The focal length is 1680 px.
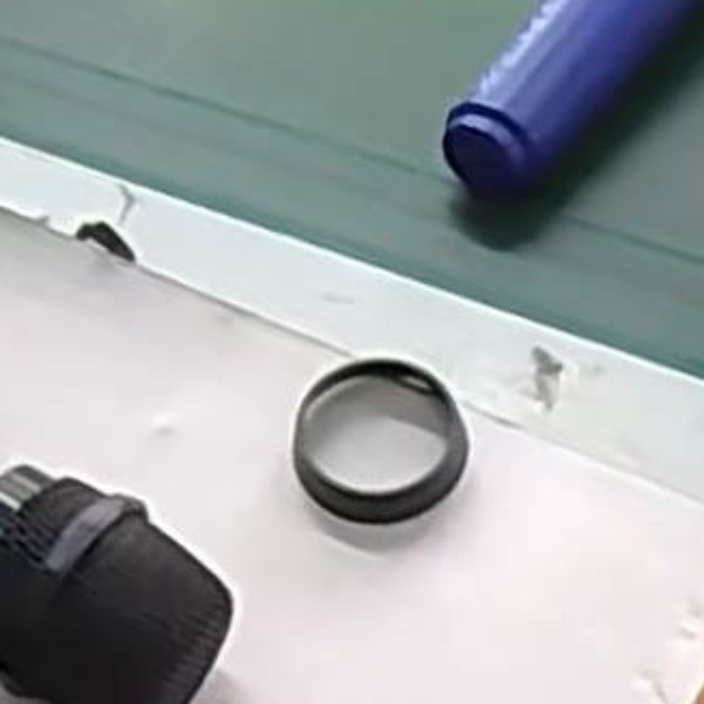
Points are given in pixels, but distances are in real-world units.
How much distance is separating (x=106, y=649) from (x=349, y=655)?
63 millimetres

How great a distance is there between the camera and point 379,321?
45.5cm

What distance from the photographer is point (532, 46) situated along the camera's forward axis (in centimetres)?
49.4

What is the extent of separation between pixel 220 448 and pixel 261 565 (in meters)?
0.038

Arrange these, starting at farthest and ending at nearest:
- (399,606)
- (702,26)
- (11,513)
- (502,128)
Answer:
(702,26), (502,128), (399,606), (11,513)

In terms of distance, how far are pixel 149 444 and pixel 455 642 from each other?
0.096 m

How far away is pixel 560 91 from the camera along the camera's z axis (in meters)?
0.493

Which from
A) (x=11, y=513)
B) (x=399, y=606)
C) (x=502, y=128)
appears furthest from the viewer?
(x=502, y=128)

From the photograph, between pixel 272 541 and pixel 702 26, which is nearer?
pixel 272 541

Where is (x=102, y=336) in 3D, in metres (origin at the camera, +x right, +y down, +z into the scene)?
(-0.068, -0.004, 0.459)

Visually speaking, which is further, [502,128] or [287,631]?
[502,128]

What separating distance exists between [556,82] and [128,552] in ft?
0.677

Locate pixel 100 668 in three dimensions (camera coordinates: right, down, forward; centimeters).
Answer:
(-5.4, 6.8, 36.1)

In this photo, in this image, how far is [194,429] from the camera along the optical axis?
43.8 centimetres

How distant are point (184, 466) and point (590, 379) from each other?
109mm

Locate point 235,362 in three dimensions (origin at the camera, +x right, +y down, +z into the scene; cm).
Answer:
(-3.1, 0.3, 45.0)

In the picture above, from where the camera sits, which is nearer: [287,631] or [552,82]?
[287,631]

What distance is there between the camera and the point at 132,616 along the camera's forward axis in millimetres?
363

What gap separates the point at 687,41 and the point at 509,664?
0.763 ft

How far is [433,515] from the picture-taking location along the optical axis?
0.417 meters

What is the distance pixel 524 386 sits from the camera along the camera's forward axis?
17.38 inches

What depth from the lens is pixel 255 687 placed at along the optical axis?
1.280ft

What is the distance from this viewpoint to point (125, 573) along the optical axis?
0.366 meters
